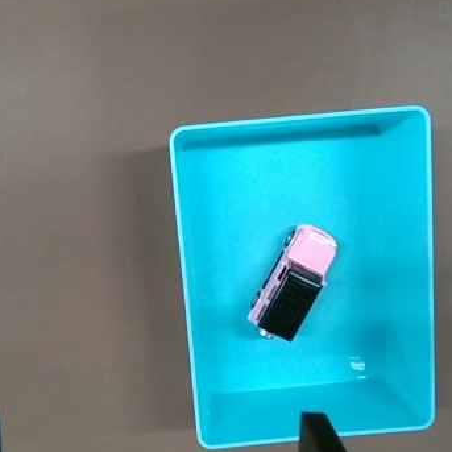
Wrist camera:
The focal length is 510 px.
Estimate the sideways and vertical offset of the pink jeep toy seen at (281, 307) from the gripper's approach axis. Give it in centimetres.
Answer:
Right: 11.3cm and down: 5.9cm
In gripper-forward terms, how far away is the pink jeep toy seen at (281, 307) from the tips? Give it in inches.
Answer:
14.8in
